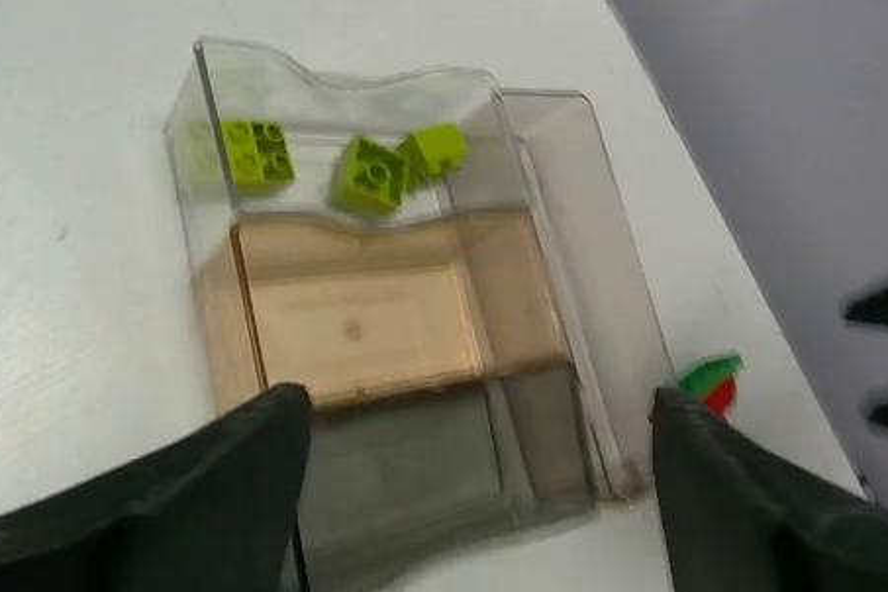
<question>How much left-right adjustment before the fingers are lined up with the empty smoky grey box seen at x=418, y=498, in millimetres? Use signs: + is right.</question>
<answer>-40</answer>
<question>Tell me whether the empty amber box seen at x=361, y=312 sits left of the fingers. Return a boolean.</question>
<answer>True</answer>
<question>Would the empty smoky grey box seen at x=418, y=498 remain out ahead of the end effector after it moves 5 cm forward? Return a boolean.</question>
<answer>True</answer>
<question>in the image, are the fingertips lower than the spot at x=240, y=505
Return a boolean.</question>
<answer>False</answer>
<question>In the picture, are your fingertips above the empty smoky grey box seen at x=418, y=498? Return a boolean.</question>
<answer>True</answer>
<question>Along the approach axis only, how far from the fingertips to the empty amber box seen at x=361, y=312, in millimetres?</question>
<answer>174</answer>
